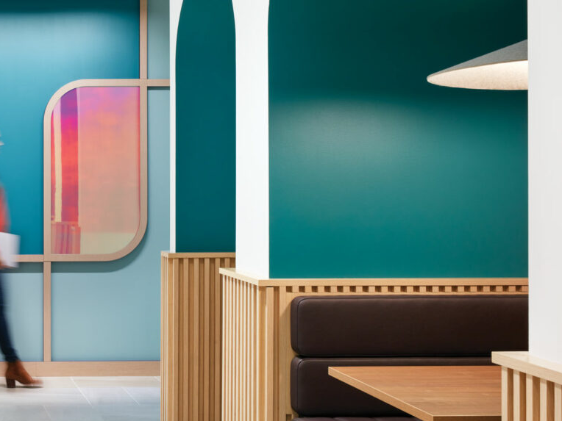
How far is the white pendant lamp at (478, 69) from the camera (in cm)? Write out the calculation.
Edges: (426, 78), (528, 77)
Physical span ≈ 31.5 cm
Span in pixels = √((528 − 426)² + (78 − 77)²) = 102 px
Focal length ≈ 850 px
Distance from the camera = focal length × physical span / span in pixels = 850 × 31.5 / 102 = 262.5 cm
